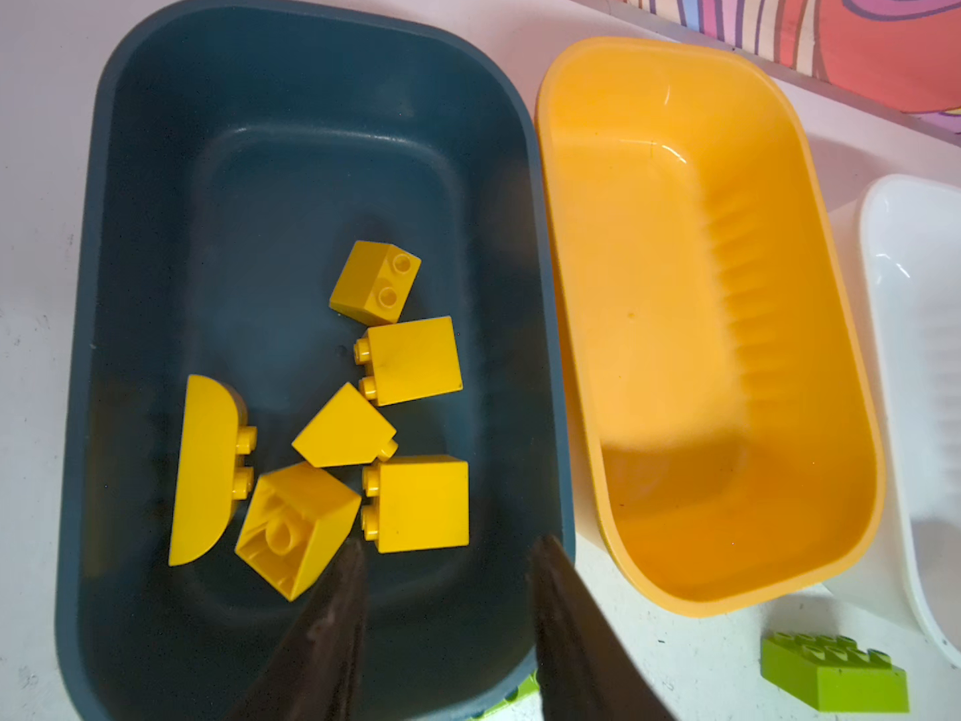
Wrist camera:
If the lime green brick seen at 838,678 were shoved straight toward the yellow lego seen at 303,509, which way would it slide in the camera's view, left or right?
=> Left.
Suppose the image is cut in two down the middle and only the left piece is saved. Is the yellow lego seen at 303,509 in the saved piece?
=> Yes.
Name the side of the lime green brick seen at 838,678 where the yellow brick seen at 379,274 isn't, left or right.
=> Right.
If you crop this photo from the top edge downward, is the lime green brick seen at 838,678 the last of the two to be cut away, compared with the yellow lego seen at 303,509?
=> Yes.
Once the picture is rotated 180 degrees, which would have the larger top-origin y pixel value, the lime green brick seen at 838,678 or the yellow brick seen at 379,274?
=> The yellow brick.
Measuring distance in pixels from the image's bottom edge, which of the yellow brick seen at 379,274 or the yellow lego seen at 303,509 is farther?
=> The yellow brick.
